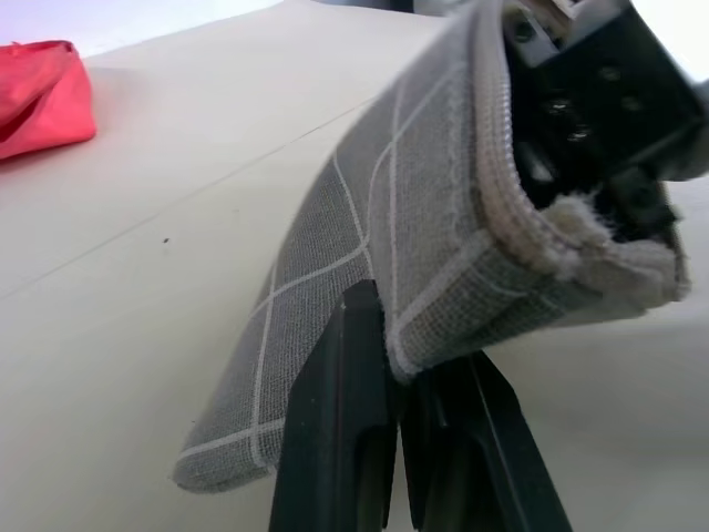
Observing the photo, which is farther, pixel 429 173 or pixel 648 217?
pixel 648 217

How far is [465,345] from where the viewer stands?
63 mm

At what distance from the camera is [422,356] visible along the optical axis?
64 mm

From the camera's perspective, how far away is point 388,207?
8.5cm

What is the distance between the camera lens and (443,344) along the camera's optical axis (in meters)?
0.06

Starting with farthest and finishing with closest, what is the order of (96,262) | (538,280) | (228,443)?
(96,262)
(228,443)
(538,280)

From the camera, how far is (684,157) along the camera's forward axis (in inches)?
3.95

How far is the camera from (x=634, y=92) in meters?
0.09

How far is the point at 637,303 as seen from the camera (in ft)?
0.21

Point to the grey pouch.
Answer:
(378, 256)

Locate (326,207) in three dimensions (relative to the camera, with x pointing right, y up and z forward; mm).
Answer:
(-8, 18, 131)

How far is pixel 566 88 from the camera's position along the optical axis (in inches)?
3.83

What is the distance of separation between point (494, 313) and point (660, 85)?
7.2cm

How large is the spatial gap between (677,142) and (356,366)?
0.09m

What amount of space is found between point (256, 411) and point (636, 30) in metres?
0.11

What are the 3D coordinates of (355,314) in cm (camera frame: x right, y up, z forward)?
(0.0, -0.7, 7.1)

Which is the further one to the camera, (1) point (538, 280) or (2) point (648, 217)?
(2) point (648, 217)

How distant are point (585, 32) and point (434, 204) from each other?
0.07m
